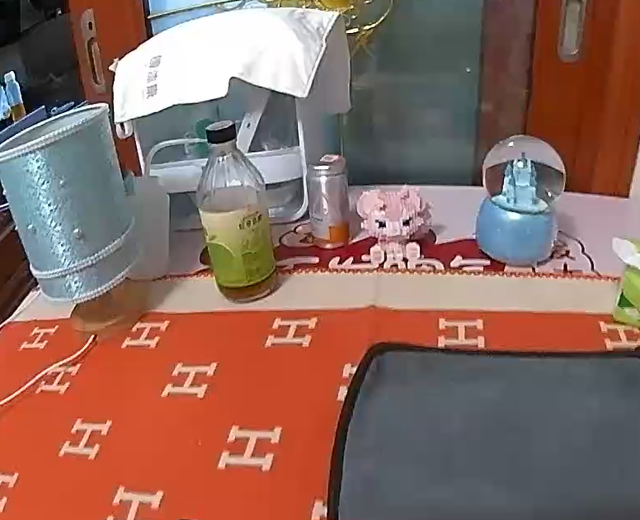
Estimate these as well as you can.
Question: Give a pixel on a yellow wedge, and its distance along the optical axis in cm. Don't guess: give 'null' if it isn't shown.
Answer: null

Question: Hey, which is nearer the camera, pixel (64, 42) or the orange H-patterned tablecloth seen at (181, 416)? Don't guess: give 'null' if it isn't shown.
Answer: the orange H-patterned tablecloth seen at (181, 416)

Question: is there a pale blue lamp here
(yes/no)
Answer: yes

